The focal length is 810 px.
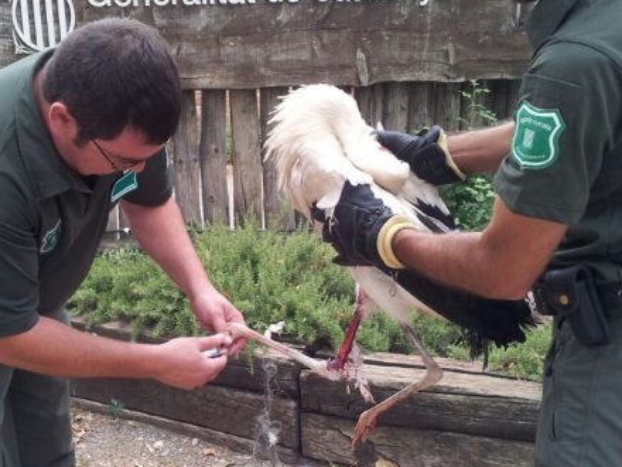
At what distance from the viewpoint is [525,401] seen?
3960 mm

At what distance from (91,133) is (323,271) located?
10.5 feet

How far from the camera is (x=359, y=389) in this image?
408 centimetres

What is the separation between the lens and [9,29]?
5318 millimetres

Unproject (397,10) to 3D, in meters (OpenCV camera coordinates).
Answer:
(0.62, -1.61, 5.99)

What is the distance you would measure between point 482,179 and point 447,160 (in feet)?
11.1

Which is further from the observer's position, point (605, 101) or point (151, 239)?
point (151, 239)

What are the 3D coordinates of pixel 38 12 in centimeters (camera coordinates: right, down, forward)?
(-181, -147, 531)

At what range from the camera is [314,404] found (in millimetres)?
4279

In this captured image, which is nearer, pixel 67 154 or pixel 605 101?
pixel 605 101

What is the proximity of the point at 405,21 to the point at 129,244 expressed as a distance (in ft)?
8.46

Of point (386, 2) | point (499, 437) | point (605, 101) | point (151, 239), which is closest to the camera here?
point (605, 101)

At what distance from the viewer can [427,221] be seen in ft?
10.8

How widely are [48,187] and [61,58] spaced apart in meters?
0.35

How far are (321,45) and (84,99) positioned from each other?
4004mm

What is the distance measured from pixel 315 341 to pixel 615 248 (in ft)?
8.39

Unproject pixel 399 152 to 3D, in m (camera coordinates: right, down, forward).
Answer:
(0.35, -0.32, 3.25)

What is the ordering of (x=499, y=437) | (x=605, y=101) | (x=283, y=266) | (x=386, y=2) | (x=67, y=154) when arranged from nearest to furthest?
(x=605, y=101)
(x=67, y=154)
(x=499, y=437)
(x=283, y=266)
(x=386, y=2)

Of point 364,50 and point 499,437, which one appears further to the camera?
point 364,50

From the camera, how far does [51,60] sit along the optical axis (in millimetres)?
2186

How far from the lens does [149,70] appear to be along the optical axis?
2.02m

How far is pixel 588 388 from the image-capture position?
7.11 ft

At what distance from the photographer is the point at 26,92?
2.24 m
